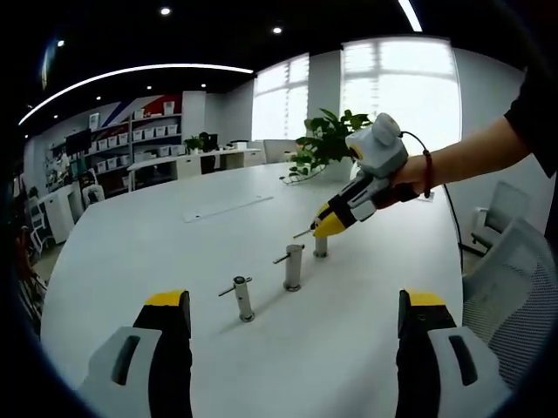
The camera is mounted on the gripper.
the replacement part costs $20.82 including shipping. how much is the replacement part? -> $20.82
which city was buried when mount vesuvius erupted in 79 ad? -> pompeii was buried, along with nearby towns like herculaneum.
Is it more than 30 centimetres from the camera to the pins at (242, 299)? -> nope
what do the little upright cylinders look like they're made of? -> shiny metal, it seems
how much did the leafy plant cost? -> i can't tell the plant's price from a photo.
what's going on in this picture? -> someone's arm reaches in from the right with a white, black and yellow handheld device over a white table, where a few small upright cylinders stand in an office-like room.
